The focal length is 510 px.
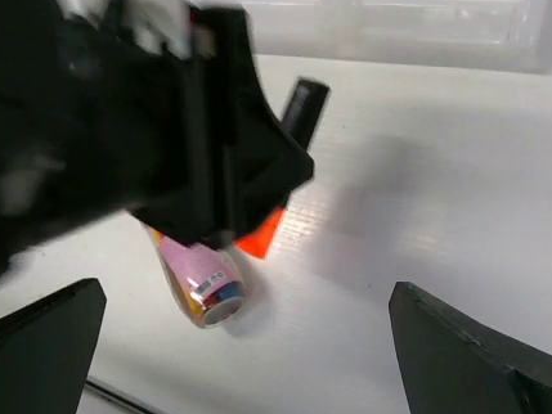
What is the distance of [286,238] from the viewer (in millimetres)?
363

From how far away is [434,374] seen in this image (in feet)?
0.357

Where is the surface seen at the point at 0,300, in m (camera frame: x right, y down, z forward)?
(-0.267, 0.090, 0.477)

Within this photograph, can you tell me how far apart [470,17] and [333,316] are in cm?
20.2

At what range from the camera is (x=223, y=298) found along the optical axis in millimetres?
334

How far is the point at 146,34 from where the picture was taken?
18.2 cm

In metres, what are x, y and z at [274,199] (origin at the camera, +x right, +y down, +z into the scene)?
(-0.001, -0.003, 0.257)

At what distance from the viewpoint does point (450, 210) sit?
32.0 cm

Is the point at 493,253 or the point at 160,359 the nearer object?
the point at 493,253

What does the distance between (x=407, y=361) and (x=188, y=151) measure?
10.9 cm

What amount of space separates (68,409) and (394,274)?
240 millimetres

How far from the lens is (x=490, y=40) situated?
30.0 cm

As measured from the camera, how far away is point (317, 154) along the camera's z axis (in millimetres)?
366

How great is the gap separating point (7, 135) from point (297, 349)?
28.2 centimetres

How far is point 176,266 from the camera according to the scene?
34.6 cm

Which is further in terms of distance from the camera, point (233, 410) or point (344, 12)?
point (233, 410)

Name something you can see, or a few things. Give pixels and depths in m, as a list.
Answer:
- tray wall [420,13]: 0.309 m

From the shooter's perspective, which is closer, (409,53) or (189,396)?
(409,53)
